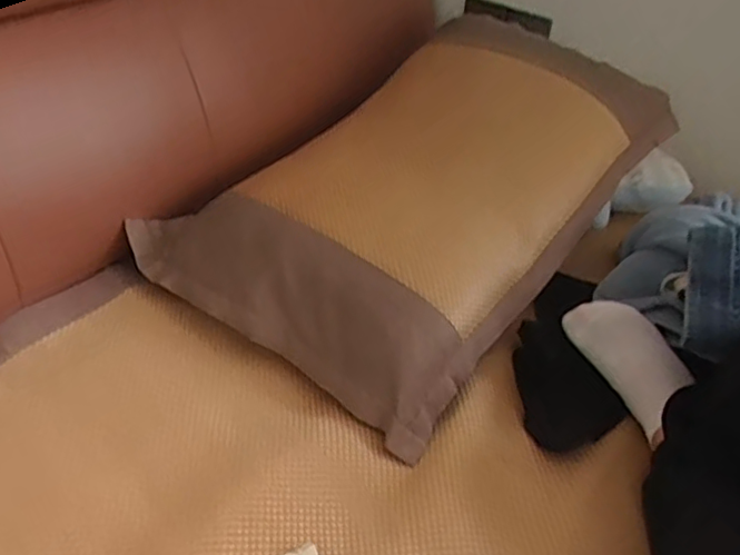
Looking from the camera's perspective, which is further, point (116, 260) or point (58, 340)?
point (116, 260)

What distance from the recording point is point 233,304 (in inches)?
29.30

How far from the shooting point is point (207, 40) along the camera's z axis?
1.071m

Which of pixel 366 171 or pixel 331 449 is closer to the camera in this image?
pixel 331 449

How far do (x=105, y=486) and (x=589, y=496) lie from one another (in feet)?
1.495

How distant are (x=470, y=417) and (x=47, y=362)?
18.22 inches

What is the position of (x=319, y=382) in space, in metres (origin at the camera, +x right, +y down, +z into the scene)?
(-0.054, 0.112, 0.714)

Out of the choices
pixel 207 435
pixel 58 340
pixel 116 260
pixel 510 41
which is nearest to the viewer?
pixel 207 435

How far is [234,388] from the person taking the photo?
70.7 centimetres

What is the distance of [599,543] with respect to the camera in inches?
23.82

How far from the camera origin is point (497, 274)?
0.776 m

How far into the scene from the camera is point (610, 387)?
0.749 m

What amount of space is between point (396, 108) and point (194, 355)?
40.9 centimetres

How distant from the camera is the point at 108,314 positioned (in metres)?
0.785

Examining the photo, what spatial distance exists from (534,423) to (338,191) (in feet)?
1.155

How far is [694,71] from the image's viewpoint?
34.14 inches

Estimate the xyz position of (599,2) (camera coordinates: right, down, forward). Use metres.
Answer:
(0.380, -0.455, 1.131)

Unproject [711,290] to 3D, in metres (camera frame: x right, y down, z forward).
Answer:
(0.334, 0.013, 0.661)

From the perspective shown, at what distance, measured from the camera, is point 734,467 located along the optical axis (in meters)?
0.585

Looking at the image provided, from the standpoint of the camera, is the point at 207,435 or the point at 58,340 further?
the point at 58,340

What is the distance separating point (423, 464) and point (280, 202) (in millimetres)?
354

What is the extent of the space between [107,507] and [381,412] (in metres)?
0.272

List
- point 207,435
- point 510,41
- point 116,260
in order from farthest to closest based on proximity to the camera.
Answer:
1. point 510,41
2. point 116,260
3. point 207,435
